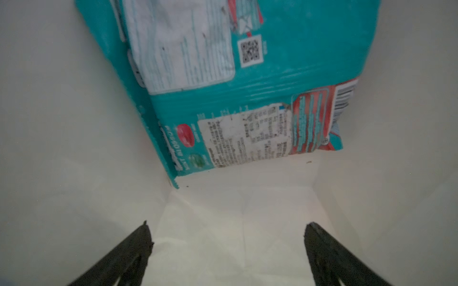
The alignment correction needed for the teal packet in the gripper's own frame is 5 mm to the right and 79 mm up.
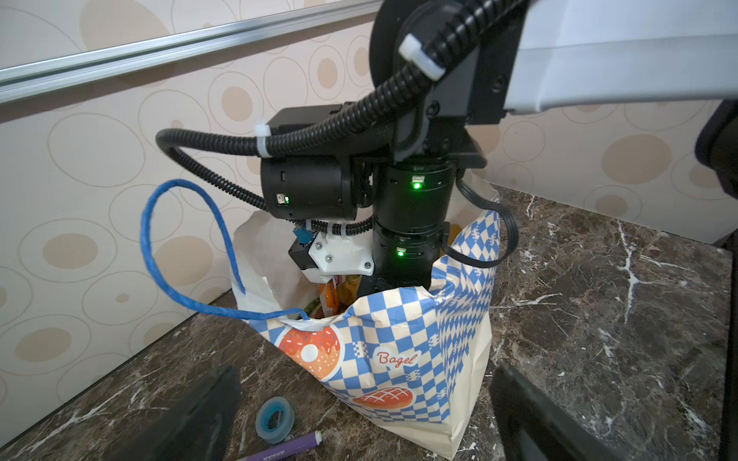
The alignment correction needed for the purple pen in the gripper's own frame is 79 mm to the left and 298 mm down.
